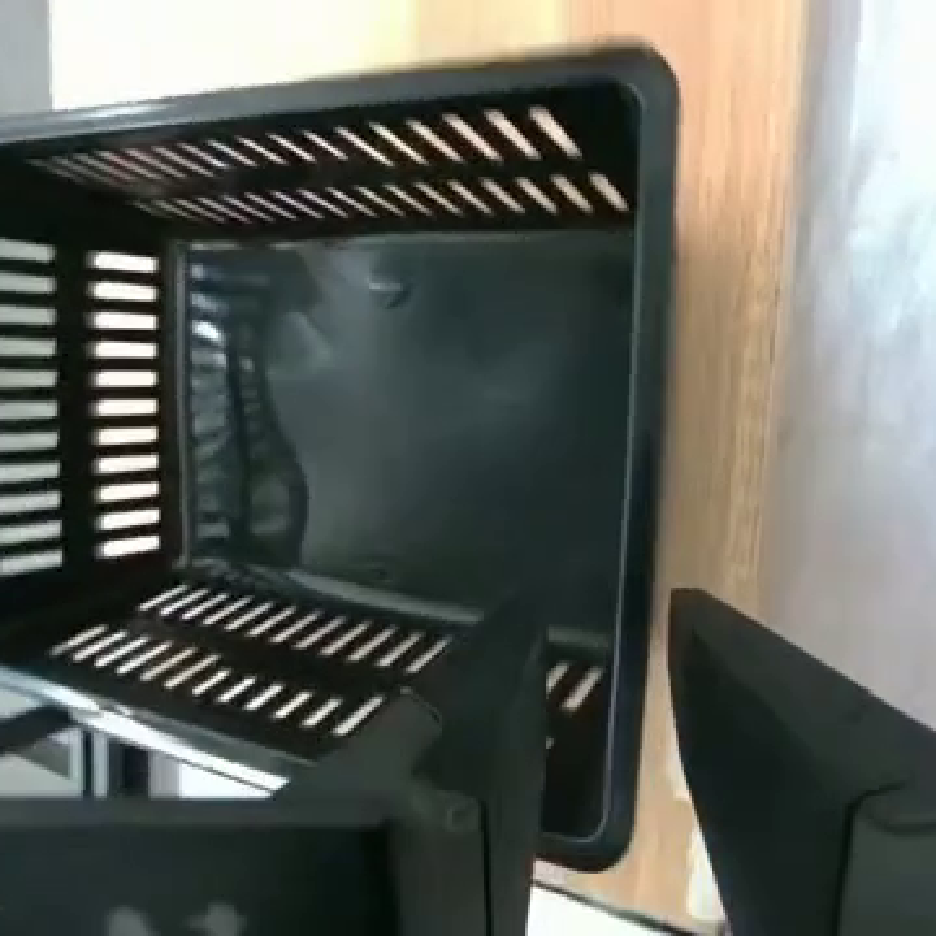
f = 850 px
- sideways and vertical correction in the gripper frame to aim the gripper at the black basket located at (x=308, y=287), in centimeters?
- Left: 6.4cm, up: 2.9cm
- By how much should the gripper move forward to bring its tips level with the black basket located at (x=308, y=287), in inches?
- 4.2in
